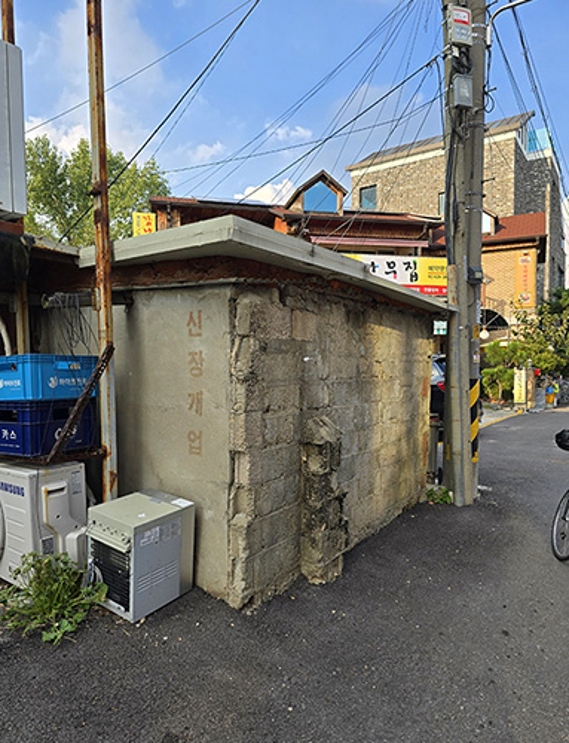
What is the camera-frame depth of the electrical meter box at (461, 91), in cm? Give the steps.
Edges: (462, 74), (463, 108)
Physical size across the line of sight ≈ 39.7 cm
Size in the image = √((463 - 462)² + (108 - 74)²) = 34 px
Focal length ≈ 450 px
Depth = focal length × physical size / size in the image = 450 × 39.7 / 34 = 525.4 cm
